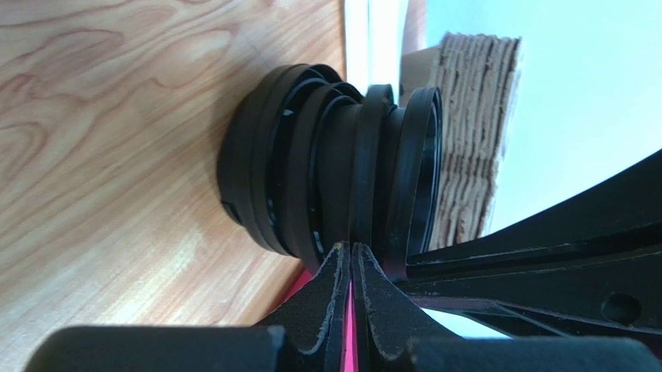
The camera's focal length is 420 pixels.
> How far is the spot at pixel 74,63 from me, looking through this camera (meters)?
0.123 m.
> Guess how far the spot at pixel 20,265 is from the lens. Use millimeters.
117 mm.
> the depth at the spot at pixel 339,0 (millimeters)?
254 mm.
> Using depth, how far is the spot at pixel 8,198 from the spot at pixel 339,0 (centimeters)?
20.3 cm.
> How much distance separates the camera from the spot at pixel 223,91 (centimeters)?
17.9 cm.
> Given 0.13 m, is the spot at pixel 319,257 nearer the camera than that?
No.
